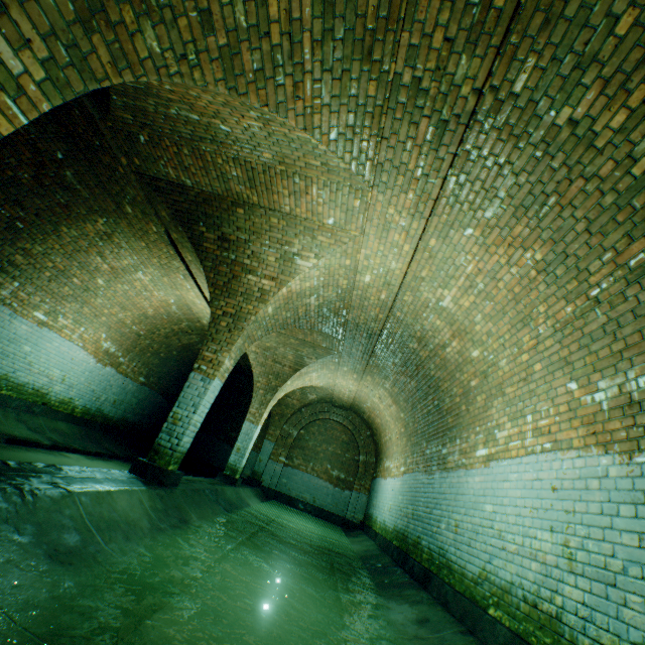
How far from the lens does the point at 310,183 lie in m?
4.59

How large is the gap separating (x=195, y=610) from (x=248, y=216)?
5.14 m

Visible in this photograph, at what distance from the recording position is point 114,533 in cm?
311

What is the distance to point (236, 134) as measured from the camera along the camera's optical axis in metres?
4.14

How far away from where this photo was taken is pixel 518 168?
3.27 m

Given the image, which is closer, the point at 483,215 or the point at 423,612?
the point at 483,215

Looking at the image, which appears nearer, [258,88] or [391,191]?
[258,88]

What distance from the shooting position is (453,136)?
10.9 ft

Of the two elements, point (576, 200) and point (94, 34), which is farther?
point (576, 200)

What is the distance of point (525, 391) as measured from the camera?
4.04 meters

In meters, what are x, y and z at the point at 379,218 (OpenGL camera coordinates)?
(0.80, 1.47, -4.56)

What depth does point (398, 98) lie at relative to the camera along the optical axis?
3180mm

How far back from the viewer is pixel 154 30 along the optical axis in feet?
7.63

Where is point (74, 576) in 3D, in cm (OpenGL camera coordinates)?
(-175, -179, -227)

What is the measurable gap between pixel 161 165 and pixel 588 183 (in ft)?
18.8

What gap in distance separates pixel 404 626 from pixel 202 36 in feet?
20.7

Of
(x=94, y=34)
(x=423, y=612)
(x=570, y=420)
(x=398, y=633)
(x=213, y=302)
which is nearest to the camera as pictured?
(x=94, y=34)

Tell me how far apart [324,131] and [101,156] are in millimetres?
4204

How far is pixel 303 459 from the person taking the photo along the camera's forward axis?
14695mm

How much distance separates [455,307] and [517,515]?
9.57 ft

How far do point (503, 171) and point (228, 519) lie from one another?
7.17 metres

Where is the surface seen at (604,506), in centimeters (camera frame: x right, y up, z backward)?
(225, -147, -257)

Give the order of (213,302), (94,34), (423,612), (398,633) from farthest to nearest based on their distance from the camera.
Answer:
1. (213,302)
2. (423,612)
3. (398,633)
4. (94,34)
